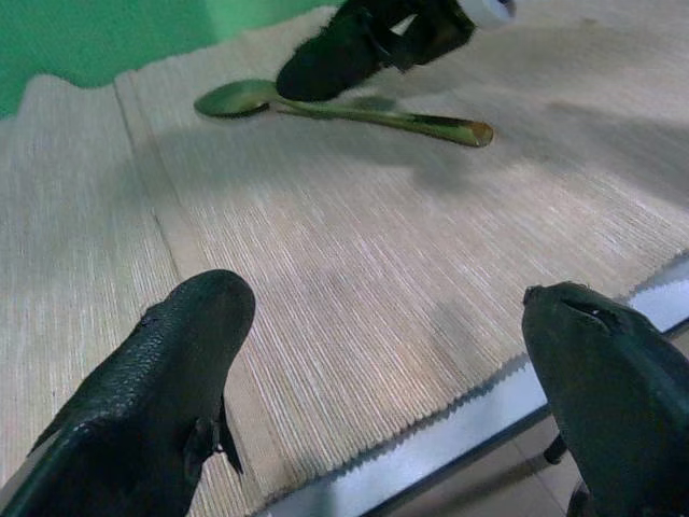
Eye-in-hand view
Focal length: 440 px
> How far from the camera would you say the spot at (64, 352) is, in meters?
Roughly 0.165m
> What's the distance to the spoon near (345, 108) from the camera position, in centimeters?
Roughly 24.4cm
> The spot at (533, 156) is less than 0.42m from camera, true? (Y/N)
Y
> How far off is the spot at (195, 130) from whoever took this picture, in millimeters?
Roughly 253mm
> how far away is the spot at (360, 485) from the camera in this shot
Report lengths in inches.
Roughly 4.8in
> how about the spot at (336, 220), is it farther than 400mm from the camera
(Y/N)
N
